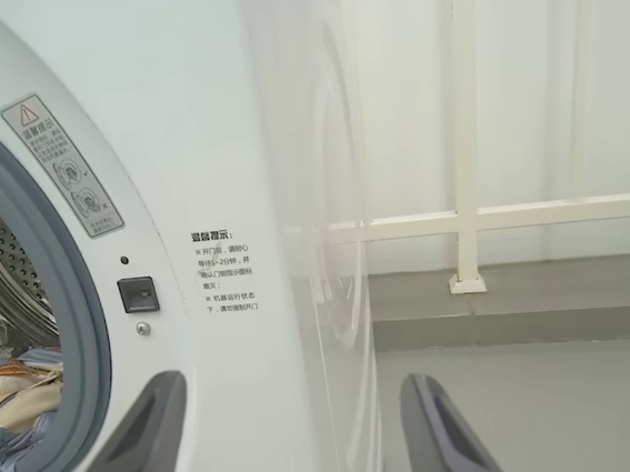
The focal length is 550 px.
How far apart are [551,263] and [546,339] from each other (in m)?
0.176

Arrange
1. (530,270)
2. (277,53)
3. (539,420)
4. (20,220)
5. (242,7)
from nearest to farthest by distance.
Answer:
(242,7) < (277,53) < (20,220) < (539,420) < (530,270)

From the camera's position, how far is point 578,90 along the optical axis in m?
0.857

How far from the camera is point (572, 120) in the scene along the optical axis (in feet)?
2.870

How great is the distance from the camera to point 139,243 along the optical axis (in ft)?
0.929

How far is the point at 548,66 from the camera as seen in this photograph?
2.828 feet

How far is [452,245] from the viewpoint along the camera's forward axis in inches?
39.58

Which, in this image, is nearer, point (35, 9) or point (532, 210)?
point (35, 9)

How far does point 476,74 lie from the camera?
34.52 inches

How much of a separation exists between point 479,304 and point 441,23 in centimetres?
45.2

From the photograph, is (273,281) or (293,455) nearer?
(273,281)

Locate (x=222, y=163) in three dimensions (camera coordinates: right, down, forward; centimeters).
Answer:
(-4.0, -3.2, 24.5)

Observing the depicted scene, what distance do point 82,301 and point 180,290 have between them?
0.073m

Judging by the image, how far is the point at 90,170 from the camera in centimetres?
27.5

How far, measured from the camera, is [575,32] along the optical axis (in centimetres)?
83.8

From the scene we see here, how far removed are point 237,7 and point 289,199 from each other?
8.5 cm

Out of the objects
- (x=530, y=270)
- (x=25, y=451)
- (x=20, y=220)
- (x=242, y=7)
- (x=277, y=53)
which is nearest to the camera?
(x=242, y=7)

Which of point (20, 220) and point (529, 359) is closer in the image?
point (20, 220)

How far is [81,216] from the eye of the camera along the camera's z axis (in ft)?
0.936

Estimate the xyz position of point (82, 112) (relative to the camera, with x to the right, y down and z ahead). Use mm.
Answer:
(-112, -60, 264)

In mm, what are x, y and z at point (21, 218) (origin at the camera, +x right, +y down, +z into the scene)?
(-159, -10, 288)

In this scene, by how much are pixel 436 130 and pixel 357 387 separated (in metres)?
0.549

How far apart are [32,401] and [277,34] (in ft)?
1.100
